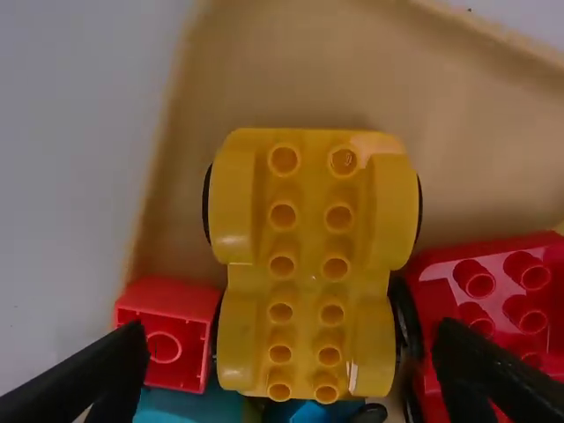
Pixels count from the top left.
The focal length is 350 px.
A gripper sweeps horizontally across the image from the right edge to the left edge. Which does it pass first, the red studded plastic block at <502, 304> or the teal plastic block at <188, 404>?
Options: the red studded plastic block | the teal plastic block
the red studded plastic block
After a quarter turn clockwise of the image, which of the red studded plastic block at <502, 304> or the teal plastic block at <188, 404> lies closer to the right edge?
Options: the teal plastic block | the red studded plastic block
the red studded plastic block
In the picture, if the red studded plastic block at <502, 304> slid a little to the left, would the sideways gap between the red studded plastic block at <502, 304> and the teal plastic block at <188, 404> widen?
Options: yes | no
no
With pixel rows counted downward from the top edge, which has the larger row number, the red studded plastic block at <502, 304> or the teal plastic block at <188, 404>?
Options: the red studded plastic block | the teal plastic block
the teal plastic block
